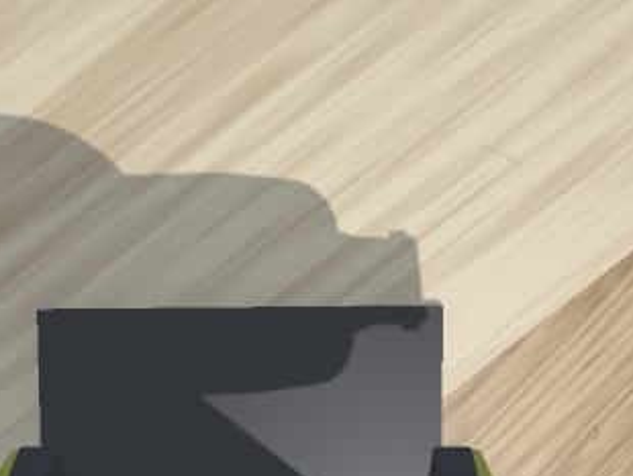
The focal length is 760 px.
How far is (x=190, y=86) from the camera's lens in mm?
202

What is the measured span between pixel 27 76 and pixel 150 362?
8.1 centimetres

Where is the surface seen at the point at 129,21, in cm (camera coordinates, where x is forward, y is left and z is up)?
(20.0, 4.9, 5.6)

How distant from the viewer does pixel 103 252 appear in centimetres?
20.2

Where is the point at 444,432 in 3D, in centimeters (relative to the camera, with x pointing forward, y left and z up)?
(21.2, -3.6, -5.4)

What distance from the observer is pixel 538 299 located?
21.2cm

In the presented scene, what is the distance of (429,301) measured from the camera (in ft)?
0.687

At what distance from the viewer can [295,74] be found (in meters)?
0.204

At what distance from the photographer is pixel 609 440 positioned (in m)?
0.216

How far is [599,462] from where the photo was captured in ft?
0.707

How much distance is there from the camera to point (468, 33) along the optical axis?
0.207 metres

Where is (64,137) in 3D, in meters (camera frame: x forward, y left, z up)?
(0.200, 0.066, 0.026)

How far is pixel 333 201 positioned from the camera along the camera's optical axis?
0.676 feet
